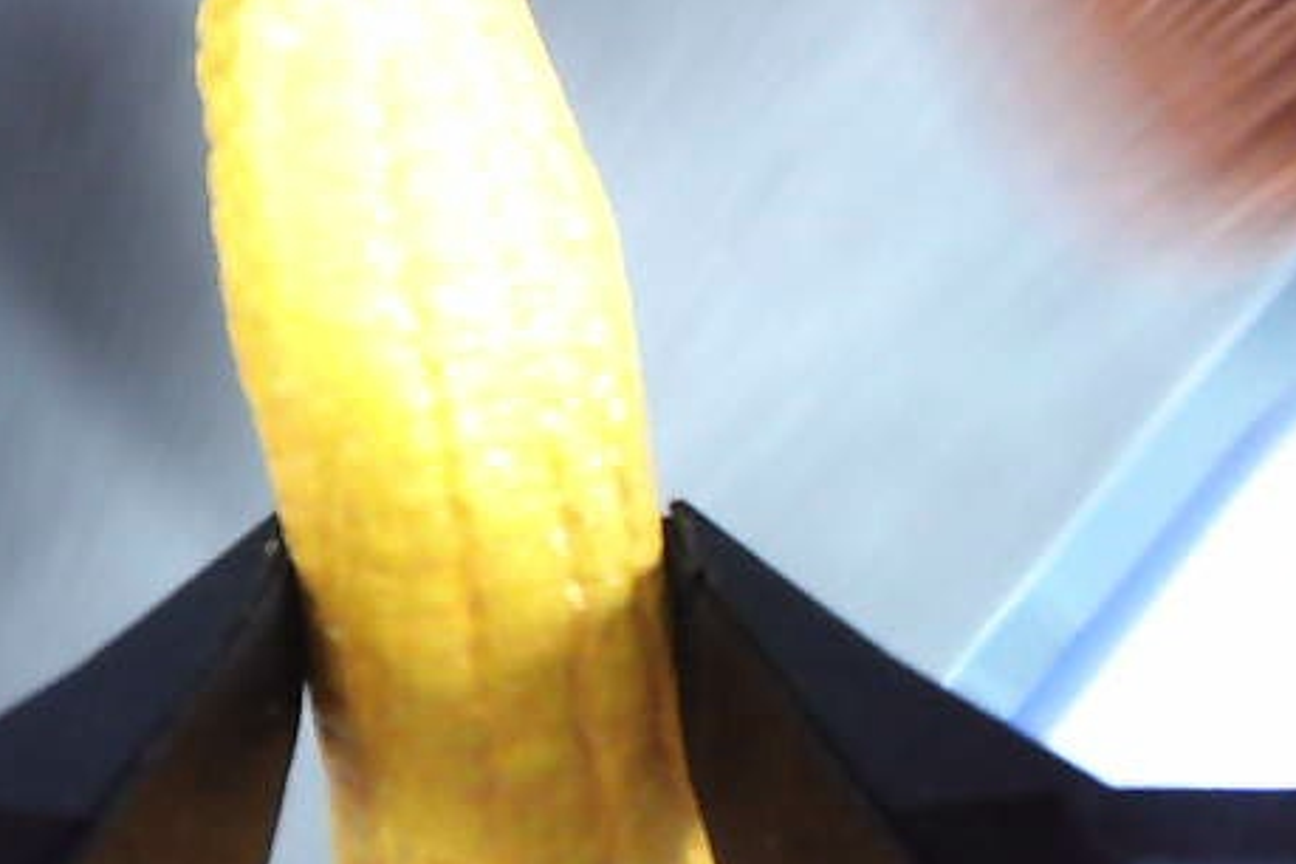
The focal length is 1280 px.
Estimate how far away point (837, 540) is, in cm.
33.5
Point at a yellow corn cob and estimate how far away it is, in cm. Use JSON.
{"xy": [424, 292], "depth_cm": 10.5}
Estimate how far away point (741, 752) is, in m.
0.10
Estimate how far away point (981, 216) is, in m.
0.36
